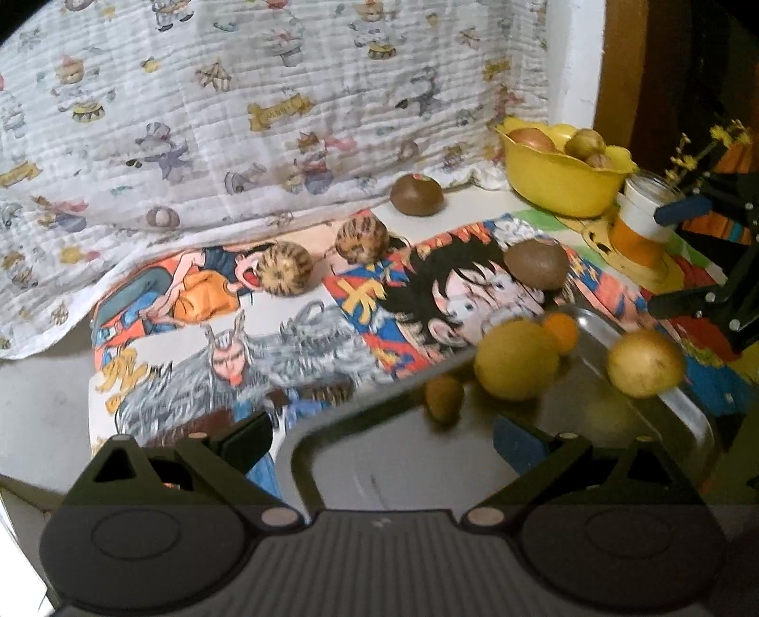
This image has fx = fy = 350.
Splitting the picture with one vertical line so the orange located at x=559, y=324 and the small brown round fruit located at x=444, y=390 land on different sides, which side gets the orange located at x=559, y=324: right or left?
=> right
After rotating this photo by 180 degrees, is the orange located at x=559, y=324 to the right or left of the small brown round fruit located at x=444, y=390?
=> left
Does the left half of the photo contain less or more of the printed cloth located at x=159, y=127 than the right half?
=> more
